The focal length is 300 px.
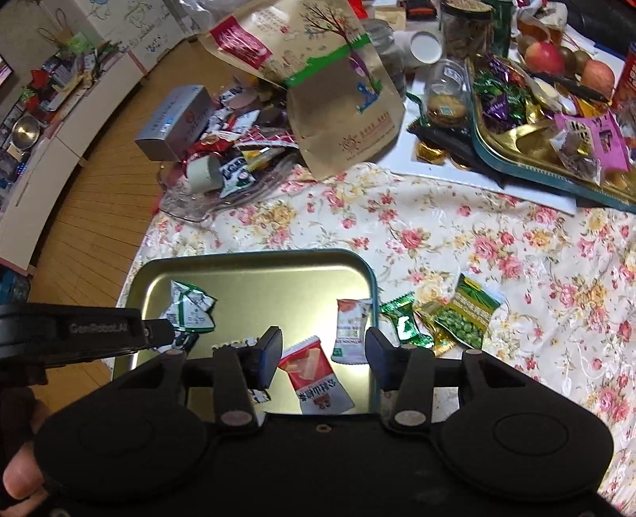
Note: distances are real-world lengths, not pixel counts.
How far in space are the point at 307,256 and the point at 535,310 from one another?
24.5 cm

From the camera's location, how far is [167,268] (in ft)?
1.167

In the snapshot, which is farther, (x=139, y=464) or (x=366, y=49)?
(x=366, y=49)

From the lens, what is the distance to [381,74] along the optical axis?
1.031 ft

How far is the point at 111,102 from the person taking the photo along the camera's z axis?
130.5 centimetres

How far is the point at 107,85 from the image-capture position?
122.6 cm

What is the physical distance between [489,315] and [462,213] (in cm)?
11.8

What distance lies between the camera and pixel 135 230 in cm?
88.3

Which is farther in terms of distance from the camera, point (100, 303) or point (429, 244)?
point (100, 303)

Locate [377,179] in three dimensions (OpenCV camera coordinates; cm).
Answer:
(5.8, -9.1, 32.0)

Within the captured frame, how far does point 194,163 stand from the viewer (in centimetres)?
35.3

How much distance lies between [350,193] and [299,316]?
140 mm

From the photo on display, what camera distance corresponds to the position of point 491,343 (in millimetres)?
243

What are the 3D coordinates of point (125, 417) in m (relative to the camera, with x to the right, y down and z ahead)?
(-0.044, 0.034, 0.047)

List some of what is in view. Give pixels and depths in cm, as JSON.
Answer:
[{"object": "gold tray", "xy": [254, 274], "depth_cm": 33.1}]

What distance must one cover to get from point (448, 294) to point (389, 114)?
22.6cm

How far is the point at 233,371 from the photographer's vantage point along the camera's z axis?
0.076 meters

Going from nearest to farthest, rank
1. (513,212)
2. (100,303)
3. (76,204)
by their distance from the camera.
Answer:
(513,212) < (100,303) < (76,204)
